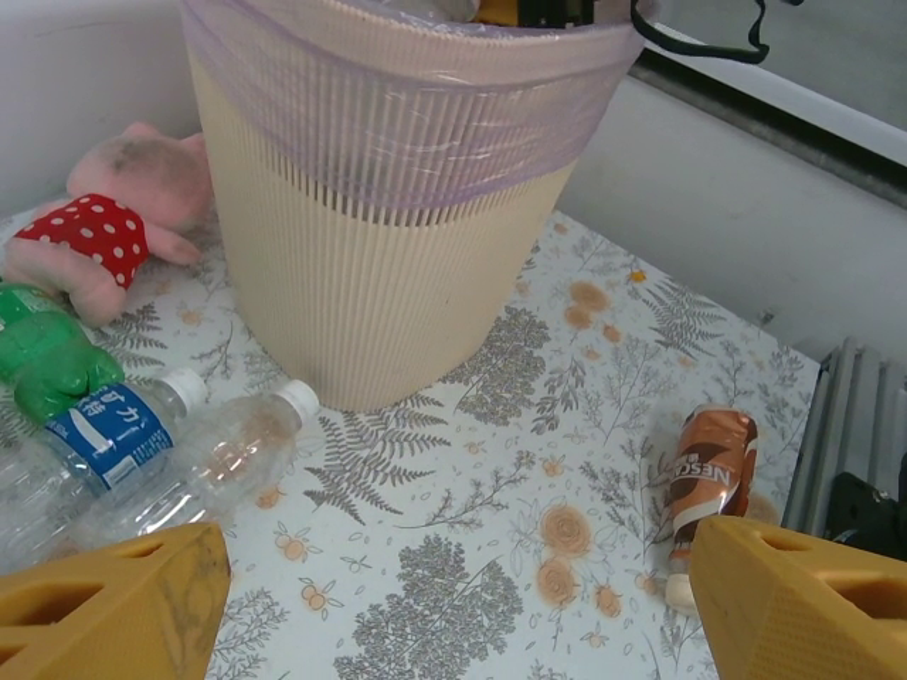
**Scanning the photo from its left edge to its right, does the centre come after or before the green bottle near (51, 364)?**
after

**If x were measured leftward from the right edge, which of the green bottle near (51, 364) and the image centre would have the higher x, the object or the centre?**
the object

